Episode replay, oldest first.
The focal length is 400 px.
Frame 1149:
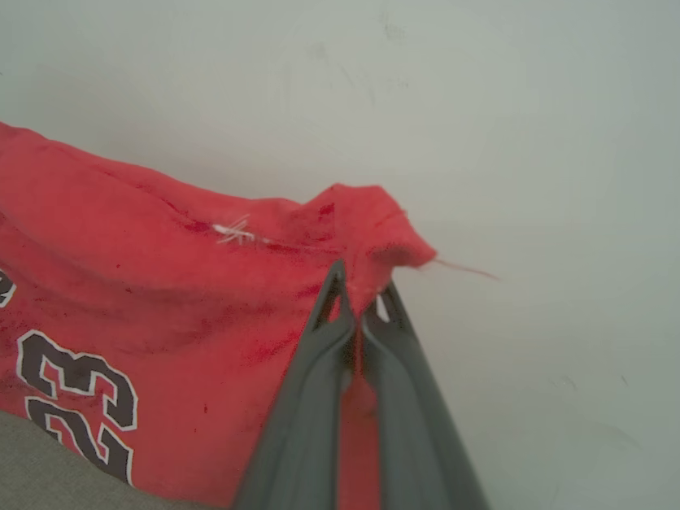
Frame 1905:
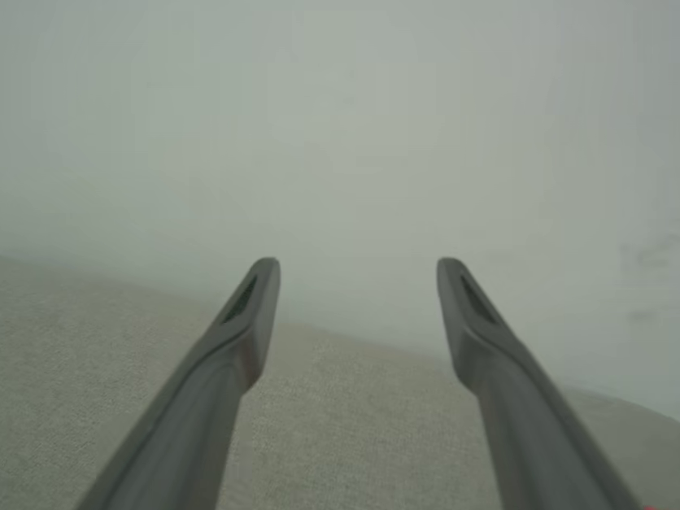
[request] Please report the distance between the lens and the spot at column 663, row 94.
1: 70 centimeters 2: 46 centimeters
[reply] 2
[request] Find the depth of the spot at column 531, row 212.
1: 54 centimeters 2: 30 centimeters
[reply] 1
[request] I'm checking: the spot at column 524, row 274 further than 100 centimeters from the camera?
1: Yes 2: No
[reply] 2
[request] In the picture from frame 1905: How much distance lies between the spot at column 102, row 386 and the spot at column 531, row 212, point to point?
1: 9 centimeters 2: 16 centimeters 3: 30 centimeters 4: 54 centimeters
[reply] 4
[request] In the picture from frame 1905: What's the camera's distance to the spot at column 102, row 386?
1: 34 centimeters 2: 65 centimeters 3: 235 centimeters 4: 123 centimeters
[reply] 1
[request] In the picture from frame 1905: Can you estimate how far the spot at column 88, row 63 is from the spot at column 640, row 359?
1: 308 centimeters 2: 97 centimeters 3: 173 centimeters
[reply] 2
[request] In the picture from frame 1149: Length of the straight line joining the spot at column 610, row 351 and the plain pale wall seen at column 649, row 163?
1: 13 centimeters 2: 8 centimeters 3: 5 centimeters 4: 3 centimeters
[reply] 1
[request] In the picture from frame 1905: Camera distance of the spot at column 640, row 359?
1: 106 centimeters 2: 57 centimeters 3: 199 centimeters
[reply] 2
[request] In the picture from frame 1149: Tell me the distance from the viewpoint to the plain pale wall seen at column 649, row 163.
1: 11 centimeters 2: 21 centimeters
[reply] 2
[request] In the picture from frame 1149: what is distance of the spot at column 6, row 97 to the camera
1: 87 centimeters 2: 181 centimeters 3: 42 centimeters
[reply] 3
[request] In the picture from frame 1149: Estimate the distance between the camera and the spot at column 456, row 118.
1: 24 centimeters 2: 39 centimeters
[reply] 1
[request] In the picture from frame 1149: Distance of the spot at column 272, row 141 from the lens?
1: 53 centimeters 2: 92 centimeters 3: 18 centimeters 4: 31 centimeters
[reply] 4
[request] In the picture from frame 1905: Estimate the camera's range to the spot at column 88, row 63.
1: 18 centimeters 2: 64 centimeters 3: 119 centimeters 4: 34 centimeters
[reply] 2
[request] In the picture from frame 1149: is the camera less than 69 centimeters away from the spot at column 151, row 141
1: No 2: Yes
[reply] 2
